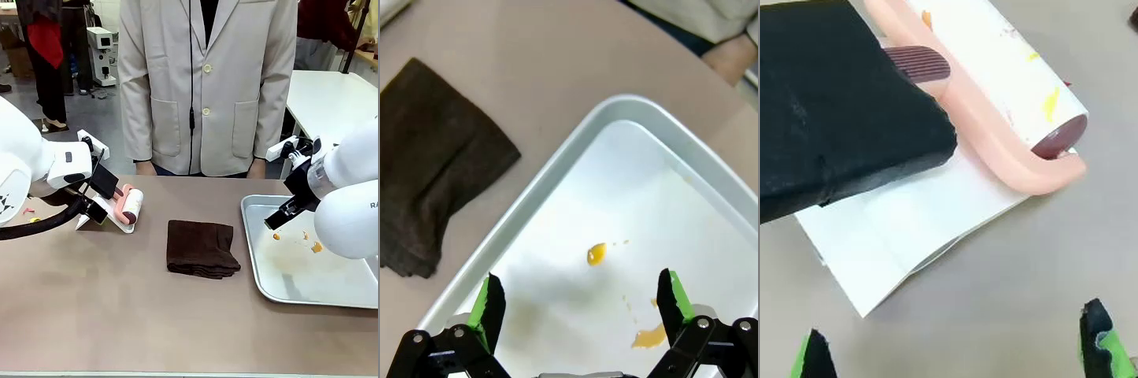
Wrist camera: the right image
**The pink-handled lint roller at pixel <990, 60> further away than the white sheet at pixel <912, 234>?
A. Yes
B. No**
A.

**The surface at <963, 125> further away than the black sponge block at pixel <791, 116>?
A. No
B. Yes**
B.

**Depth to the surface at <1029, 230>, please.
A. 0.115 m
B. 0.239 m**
B.

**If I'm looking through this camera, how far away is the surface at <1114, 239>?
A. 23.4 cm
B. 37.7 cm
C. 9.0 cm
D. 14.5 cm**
A.

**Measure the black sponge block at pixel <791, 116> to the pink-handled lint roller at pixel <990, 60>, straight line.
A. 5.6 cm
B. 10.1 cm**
B.

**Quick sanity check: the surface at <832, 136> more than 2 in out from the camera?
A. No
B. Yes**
B.

